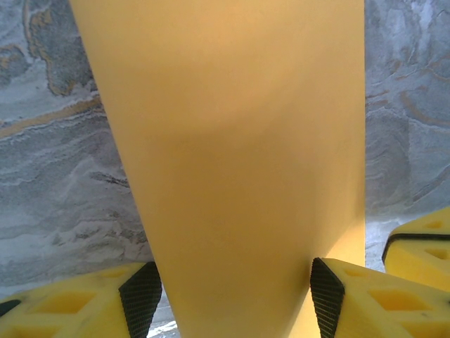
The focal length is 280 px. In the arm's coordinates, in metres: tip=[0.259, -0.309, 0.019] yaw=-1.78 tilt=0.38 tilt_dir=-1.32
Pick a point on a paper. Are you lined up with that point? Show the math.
Paper: pixel (232, 141)
Spot straight below the gripper: (231, 272)
Error right in the picture ≈ 0.001 m
Error up in the picture ≈ 0.045 m
Picture right, in the arm's axes = (cos(yaw), sin(yaw)) = (cos(-1.78), sin(-1.78)) = (-0.208, -0.978)
Picture up, in the arm's axes = (-sin(yaw), cos(yaw)) = (0.978, -0.208)
Move = error right * picture right + error up * picture up = 0.001 * (-0.208, -0.978) + 0.045 * (0.978, -0.208) = (0.044, -0.010) m
Goal = tip + move = (0.259, -0.309) + (0.044, -0.010) = (0.303, -0.319) m
Distance to move = sqrt(0.044^2 + (-0.010)^2) = 0.045 m
Lined up (within 0.02 m)? 0.045 >= 0.02, so no
